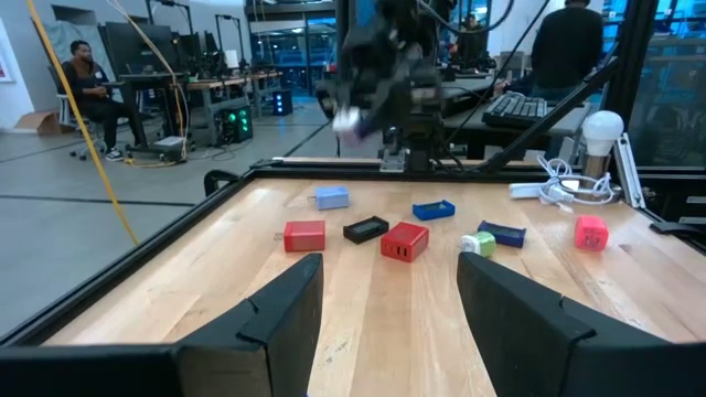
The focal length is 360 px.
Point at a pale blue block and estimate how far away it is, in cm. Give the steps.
Position in the image: (332, 194)
Edges: (315, 199), (347, 196)
Size in pixels = √((347 - 315)² + (199 - 196)²) = 32 px
Actual size ≈ 5.6 cm
Distance from the camera = focal length · actual size / size in pixels = 360 · 5.6 / 32 = 63.0 cm
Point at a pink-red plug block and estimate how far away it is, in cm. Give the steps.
Position in the image: (591, 229)
Edges: (589, 250), (593, 216)
Size in pixels = √((593 - 589)² + (250 - 216)²) = 34 px
Actual size ≈ 4.7 cm
Distance from the camera = focal length · actual size / size in pixels = 360 · 4.7 / 34 = 49.8 cm
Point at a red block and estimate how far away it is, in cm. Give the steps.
Position in the image: (405, 240)
Edges: (382, 236), (425, 246)
Size in pixels = √((425 - 382)² + (246 - 236)²) = 44 px
Actual size ≈ 5.9 cm
Distance from the camera = focal length · actual size / size in pixels = 360 · 5.9 / 44 = 48.3 cm
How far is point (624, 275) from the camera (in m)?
0.42
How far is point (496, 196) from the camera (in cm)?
66.6
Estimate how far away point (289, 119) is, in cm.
570.2
